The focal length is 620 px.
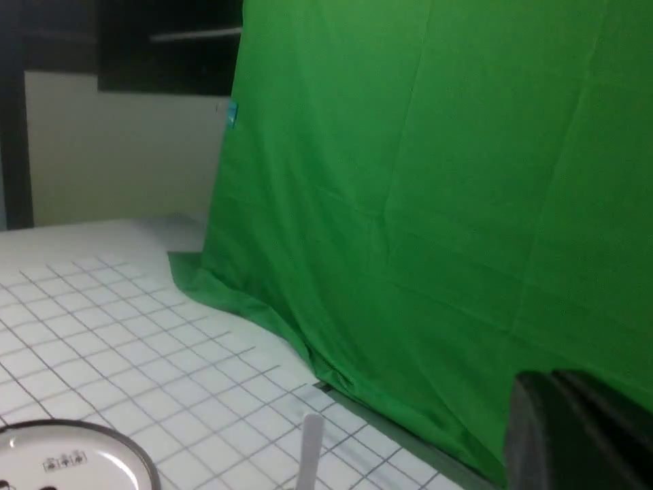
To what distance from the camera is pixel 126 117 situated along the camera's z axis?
142.6cm

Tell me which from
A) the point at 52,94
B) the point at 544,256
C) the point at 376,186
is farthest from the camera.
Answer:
the point at 52,94

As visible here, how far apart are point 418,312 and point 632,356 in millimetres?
234

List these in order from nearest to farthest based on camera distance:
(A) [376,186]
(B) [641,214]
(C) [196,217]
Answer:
(B) [641,214] < (A) [376,186] < (C) [196,217]

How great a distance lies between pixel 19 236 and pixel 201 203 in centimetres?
42.4

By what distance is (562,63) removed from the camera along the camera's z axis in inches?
23.73

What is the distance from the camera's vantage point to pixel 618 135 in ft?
1.887

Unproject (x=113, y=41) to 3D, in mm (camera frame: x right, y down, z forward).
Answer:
(-395, -379, 1161)

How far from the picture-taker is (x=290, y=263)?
33.69 inches

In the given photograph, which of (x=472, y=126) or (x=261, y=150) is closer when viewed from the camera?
(x=472, y=126)

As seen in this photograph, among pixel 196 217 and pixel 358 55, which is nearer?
pixel 358 55

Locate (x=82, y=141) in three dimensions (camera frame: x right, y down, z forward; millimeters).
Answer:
(-604, -255, 1541)

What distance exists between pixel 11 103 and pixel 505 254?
4.251 ft

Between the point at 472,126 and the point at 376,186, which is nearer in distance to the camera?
the point at 472,126

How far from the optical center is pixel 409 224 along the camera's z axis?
0.727m

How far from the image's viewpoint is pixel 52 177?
64.61 inches

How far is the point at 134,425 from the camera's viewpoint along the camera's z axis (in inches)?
25.09

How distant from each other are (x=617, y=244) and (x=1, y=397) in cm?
62.7

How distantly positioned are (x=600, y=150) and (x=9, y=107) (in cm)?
137.0

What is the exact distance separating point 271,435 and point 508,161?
0.387 metres

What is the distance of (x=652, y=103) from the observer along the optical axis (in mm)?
555

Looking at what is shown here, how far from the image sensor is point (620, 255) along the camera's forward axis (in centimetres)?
58.2

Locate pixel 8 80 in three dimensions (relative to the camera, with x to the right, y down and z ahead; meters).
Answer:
(-0.743, -0.384, 1.460)
